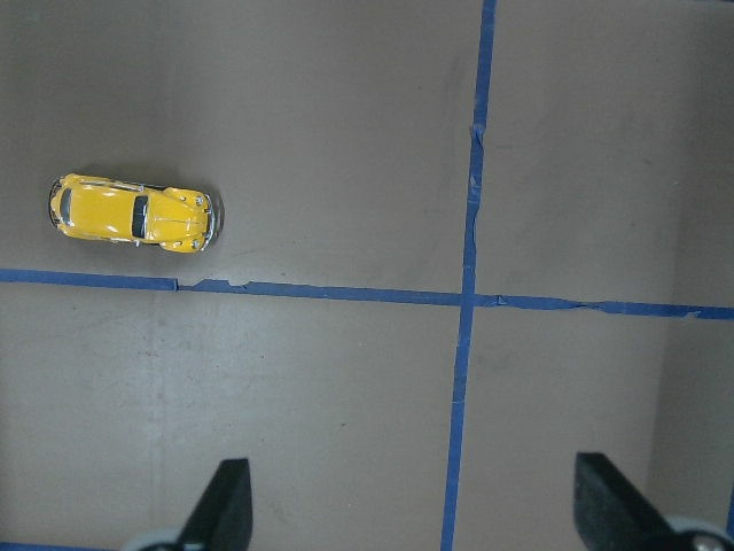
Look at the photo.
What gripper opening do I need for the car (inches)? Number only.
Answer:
1.8
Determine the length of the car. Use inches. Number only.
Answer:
4.8
